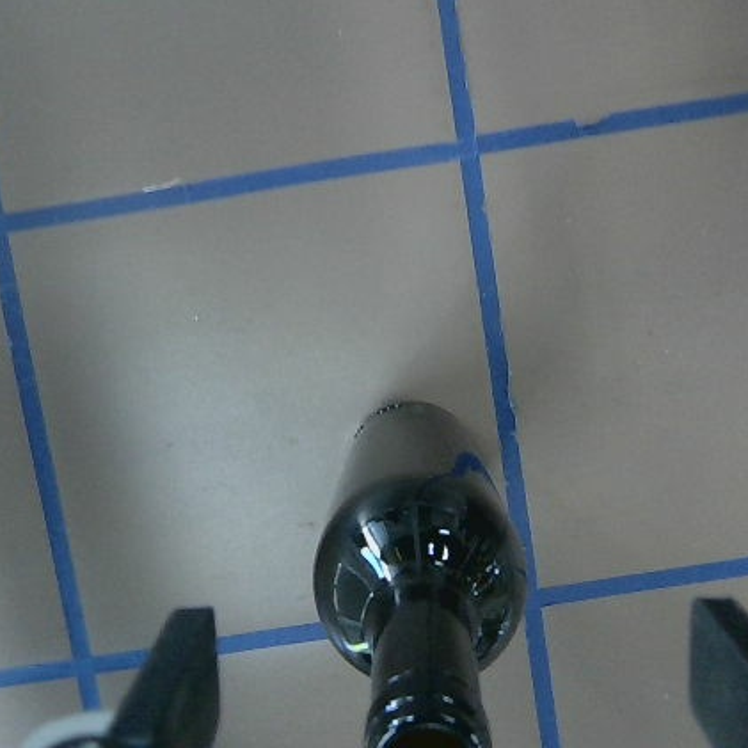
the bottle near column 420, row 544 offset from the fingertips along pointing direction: 4in
